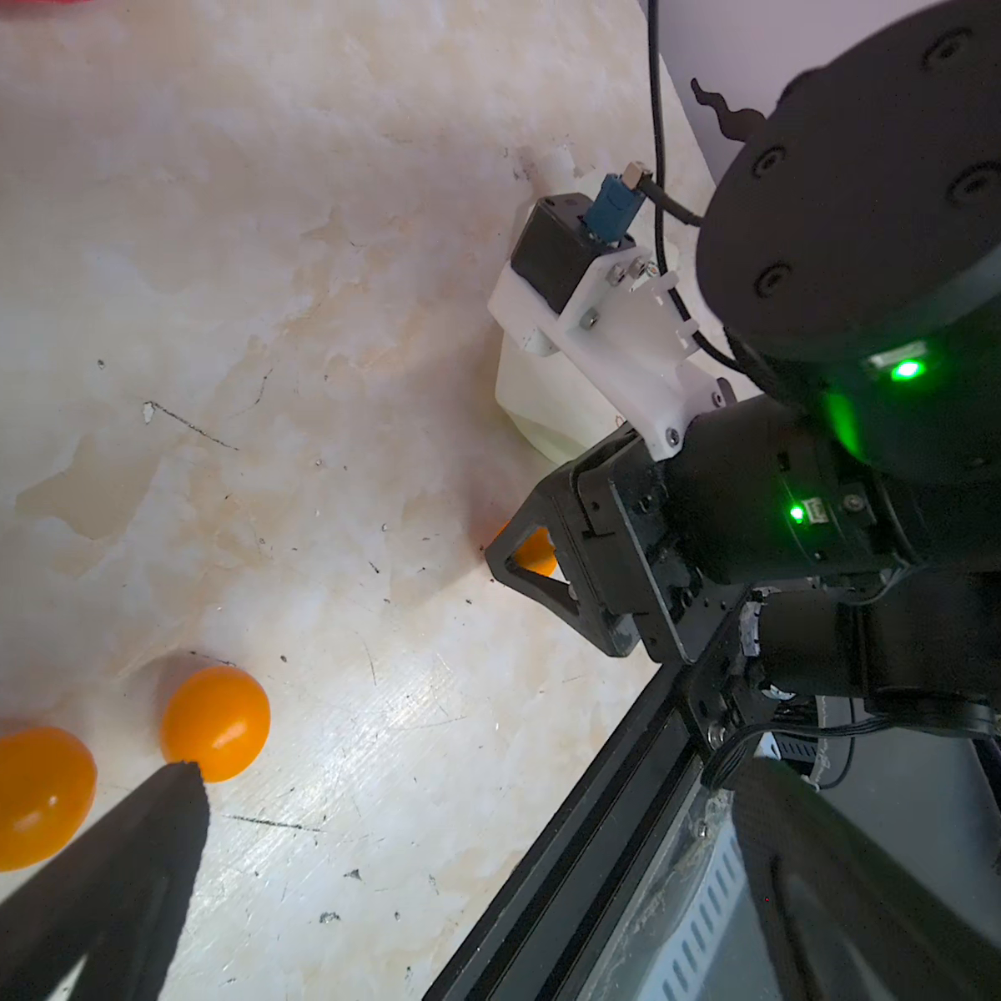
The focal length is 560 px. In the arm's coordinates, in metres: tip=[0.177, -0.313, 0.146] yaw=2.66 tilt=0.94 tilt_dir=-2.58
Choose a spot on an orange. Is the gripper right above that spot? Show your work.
Orange: pixel (20, 801)
Spot straight below the gripper: (263, 737)
Gap right in the image ≈ -0.060 m
Gap up in the image ≈ -0.010 m
Image right, in the arm's axes = (cos(yaw), sin(yaw)) = (cos(2.66), sin(2.66)) = (-0.886, 0.463)
Image up, in the arm's axes = (-sin(yaw), cos(yaw)) = (-0.463, -0.886)
Move = gap right × image right + gap up × image up = -0.060 × (-0.886, 0.463) + (-0.010) × (-0.463, -0.886) = (0.058, -0.019) m
New position = tip + move = (0.177, -0.313) + (0.058, -0.019) = (0.235, -0.332) m
Length of the move = √(0.058² + (-0.019)²) = 0.061 m
Lined up (within 0.02 m)? 0.061 ≥ 0.02, so no
